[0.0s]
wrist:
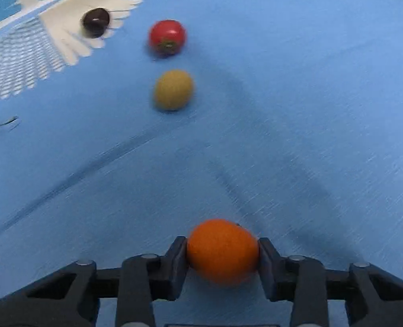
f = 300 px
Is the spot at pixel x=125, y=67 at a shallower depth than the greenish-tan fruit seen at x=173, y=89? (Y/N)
N

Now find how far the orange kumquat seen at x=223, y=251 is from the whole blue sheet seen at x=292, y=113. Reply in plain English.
About 11.8 cm, straight-line.

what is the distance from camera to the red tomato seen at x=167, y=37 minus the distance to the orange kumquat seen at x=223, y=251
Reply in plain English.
I'd say 9.5 cm.

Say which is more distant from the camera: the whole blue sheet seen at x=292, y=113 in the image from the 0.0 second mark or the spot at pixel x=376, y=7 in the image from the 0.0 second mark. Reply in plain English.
I'd go with the spot at pixel x=376, y=7 in the image from the 0.0 second mark.

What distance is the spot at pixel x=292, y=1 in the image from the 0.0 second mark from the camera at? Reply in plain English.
Roughly 26.8 cm.

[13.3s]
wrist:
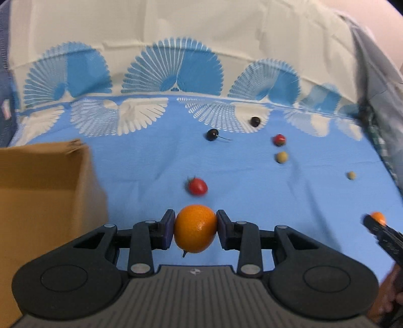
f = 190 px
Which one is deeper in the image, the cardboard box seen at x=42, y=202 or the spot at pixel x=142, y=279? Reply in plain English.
Farther: the cardboard box seen at x=42, y=202

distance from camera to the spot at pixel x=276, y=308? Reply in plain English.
The spot at pixel x=276, y=308 sits about 3.9 cm away.

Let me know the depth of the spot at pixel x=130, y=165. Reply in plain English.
Around 34.0 cm.

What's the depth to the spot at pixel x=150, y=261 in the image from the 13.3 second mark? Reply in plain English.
Looks like 6.5 cm.

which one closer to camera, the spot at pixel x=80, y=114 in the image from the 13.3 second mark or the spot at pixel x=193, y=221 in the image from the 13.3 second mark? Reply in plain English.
The nearer one is the spot at pixel x=193, y=221 in the image from the 13.3 second mark.

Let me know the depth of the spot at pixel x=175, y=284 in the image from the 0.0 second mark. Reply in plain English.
Approximately 9.9 cm.

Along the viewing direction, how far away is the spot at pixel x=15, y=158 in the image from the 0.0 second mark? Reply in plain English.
19.3 cm from the camera.

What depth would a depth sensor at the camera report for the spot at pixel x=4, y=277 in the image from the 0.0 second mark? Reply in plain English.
Its depth is about 15.3 cm.

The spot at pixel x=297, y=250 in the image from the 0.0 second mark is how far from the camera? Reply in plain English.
Somewhere near 15.7 cm.

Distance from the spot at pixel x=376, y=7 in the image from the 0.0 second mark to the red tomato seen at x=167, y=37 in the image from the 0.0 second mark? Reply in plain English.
~25.9 cm

